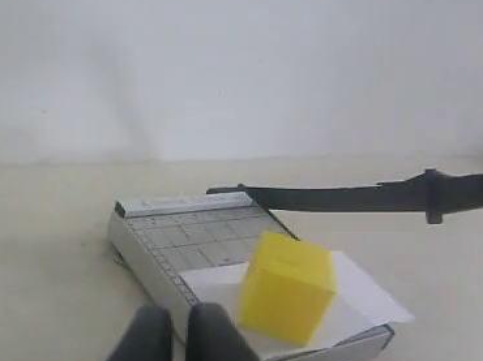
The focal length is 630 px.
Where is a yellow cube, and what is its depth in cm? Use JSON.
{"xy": [287, 291], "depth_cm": 49.3}
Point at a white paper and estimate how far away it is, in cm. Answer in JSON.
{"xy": [363, 305], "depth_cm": 58.8}
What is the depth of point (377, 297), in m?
0.610
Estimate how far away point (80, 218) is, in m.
0.648
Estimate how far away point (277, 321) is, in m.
0.508
